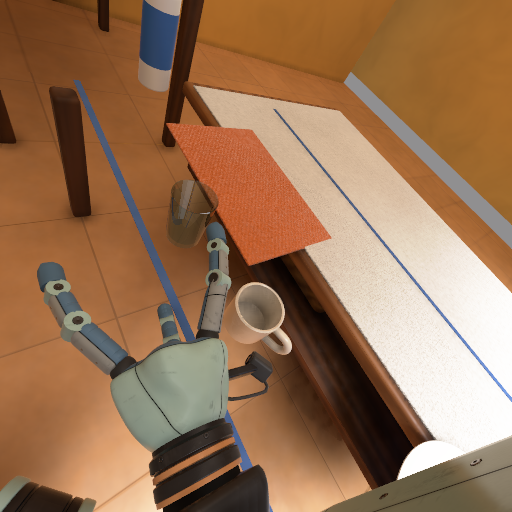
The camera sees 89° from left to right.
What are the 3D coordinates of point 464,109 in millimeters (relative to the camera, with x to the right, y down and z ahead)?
(2284, -1605, 2838)

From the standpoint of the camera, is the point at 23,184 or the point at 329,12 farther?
the point at 329,12

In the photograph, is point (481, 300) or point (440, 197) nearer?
point (481, 300)

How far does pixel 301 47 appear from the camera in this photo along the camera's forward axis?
2.457 m

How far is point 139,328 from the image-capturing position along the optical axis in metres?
0.711

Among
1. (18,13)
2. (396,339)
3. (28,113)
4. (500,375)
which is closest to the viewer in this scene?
(396,339)

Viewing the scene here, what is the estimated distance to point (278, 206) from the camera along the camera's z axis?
0.565 meters

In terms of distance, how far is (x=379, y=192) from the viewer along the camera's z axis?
81.9cm

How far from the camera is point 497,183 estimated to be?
9.081ft

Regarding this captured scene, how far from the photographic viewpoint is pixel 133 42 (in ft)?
5.163

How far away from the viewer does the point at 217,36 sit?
2.023 metres

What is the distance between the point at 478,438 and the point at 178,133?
80.1 cm

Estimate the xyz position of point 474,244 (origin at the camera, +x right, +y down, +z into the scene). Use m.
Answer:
(1.712, -0.090, 2.031)

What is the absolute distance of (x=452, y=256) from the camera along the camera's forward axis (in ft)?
2.564

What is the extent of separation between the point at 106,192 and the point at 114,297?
0.404 metres

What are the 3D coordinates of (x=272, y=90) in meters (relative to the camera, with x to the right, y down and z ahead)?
(0.132, -1.322, 2.070)

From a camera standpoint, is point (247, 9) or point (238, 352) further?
point (247, 9)

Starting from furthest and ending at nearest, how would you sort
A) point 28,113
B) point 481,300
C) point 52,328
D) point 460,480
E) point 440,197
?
point 440,197, point 28,113, point 481,300, point 52,328, point 460,480

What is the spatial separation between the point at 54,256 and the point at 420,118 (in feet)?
12.887

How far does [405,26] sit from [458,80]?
955 mm

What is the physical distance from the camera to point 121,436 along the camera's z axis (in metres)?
0.575

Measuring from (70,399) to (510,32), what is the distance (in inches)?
164.81

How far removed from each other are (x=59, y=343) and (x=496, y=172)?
12.674 ft
